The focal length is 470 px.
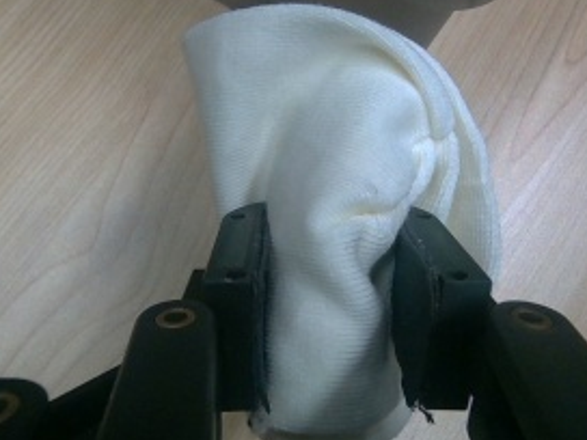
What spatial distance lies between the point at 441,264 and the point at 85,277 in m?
0.142

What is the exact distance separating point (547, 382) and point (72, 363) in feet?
0.531

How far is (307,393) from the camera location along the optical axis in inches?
3.53

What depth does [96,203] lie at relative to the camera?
18.0cm

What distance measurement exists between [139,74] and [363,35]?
12.2cm

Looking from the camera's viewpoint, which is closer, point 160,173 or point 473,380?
point 473,380

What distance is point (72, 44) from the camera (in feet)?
0.625

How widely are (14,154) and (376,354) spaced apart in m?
0.164

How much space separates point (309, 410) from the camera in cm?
9.0

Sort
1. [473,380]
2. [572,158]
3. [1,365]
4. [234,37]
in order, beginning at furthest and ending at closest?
1. [572,158]
2. [1,365]
3. [234,37]
4. [473,380]

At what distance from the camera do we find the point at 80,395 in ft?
0.213

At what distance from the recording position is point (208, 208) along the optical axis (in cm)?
18.1

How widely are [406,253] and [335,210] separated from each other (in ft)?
0.051

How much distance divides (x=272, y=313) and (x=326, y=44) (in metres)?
0.057

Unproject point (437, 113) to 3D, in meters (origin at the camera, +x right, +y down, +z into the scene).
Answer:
(0.030, -0.022, 0.099)

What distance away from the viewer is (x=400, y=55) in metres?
0.097

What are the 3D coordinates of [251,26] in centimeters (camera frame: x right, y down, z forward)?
(-0.9, -4.0, 9.8)

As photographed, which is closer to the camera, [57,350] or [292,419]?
[292,419]

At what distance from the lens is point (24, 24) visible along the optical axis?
19.1 cm

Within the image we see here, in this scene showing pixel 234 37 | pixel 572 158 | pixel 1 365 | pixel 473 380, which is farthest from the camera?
pixel 572 158

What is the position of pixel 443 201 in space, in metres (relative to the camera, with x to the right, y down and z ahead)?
(0.033, -0.004, 0.104)

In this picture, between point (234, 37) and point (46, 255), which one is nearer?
point (234, 37)

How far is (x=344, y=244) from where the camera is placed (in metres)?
0.088
